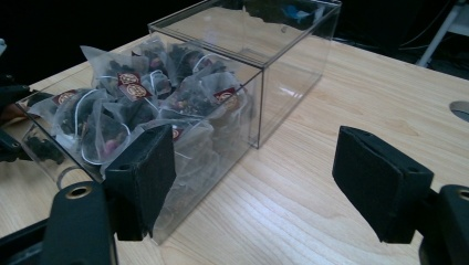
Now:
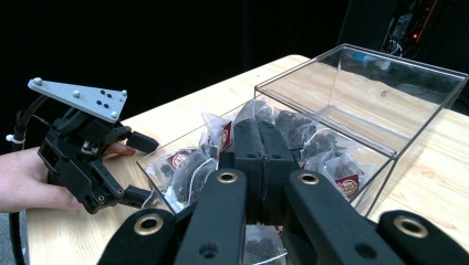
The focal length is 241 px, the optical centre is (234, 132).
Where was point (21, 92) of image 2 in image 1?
out of view
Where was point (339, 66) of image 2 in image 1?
[244, 8]
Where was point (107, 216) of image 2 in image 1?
[12, 176]
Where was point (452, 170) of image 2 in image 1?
[341, 92]
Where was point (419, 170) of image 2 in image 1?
[315, 95]
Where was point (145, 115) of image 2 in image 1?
[54, 78]
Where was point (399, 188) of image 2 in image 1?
[298, 111]
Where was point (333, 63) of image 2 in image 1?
[237, 8]
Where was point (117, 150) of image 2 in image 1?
[18, 112]
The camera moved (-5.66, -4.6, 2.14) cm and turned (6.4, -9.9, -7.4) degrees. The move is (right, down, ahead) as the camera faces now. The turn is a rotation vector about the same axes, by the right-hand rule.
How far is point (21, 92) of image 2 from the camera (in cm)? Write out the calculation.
Same point in image 1: out of view, so can't triangulate
Depth ≈ 75.7 cm
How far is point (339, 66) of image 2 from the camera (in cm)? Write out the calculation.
Same point in image 1: (244, 8)
Lens distortion: small
With the camera's turn undone = (244, 8) rotated by (-6.4, 9.9, 7.4) degrees = (299, 42)
Disparity in x = 299 − 339 = -40 px
Pixels from centre = 299 − 234 = 65 px
Depth = (focal length × move right − pixels from centre × move ahead) ÷ disparity = (241 × (-5.66) − 65 × 2.14) ÷ (-40) = (-1364.06 − 139.1) ÷ (-40) = -1503.16 ÷ (-40) = 37.6 cm
